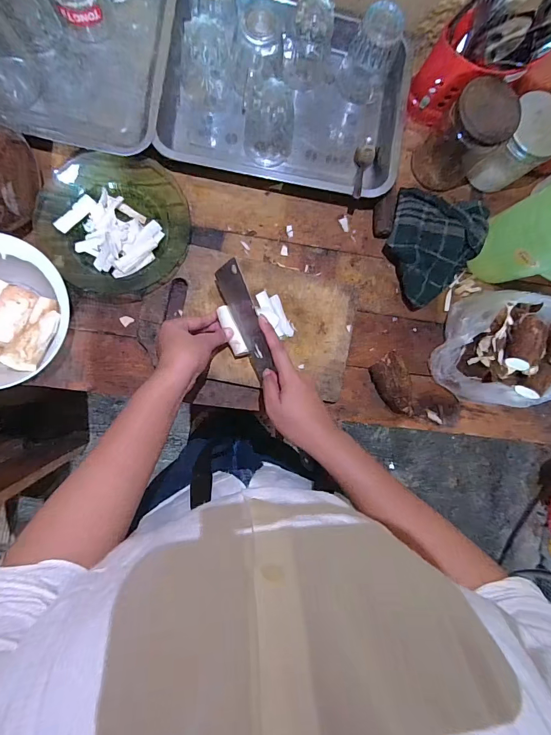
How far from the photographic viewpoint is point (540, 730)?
0.484 ft

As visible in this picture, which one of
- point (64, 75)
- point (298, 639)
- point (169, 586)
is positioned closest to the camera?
point (298, 639)

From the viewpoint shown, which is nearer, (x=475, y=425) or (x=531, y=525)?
(x=475, y=425)

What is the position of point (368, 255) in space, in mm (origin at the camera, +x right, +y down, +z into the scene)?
(144, -174, 567)

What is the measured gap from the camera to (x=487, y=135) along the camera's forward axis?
17.91 inches

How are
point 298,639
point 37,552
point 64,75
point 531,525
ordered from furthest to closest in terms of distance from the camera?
point 531,525
point 64,75
point 37,552
point 298,639

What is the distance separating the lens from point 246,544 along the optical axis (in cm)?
22.5

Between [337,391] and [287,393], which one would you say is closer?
[287,393]

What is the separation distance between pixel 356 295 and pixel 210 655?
47.6 centimetres

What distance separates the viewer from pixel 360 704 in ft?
0.48

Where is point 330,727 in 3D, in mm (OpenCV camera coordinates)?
(21, 139, 142)

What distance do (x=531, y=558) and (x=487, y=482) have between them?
37.5 cm

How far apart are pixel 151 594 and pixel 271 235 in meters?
0.48

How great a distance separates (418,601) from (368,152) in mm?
570

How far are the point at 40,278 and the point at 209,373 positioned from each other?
25.4 cm

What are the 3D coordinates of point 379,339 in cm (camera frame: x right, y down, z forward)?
(16.2, -4.4, 57.0)

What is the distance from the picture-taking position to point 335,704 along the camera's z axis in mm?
147

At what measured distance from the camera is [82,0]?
46.5 cm

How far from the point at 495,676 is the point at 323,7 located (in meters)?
0.67

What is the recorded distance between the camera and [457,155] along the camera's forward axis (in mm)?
536

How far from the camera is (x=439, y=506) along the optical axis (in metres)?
1.38

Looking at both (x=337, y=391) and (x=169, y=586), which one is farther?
(x=337, y=391)

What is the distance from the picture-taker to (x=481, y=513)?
1395 millimetres
